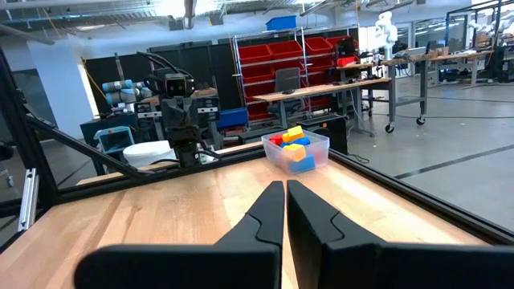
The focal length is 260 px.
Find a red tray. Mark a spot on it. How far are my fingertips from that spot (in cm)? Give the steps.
Where the fingertips would meet: at (284, 190), depth ≈ 10.9 cm
Red tray: at (318, 46), depth ≈ 428.0 cm
Forward = object depth − fingertip depth = 428.0 − 10.9 = 417.1 cm
Right of the fingertips ≈ 97.3 cm
Down from the fingertips ≈ -164.6 cm
Distance = √(forward² + right² + down²) = √(417.1² + 97.3² + (-164.6)²) = 458.8 cm
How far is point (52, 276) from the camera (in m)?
0.392
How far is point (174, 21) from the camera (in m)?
4.691
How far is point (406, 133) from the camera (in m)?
3.435
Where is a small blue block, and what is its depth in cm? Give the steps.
Pixel: (302, 165)
Opposite edges: (289, 168), (314, 160)
Size in pixels = √((314 − 289)² + (168 − 160)²) = 26 px
Actual size ≈ 6.6 cm
Depth = focal length × actual size / size in pixels = 260 × 6.6 / 26 = 66.0 cm
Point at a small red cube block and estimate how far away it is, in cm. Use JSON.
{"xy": [275, 139], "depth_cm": 72.9}
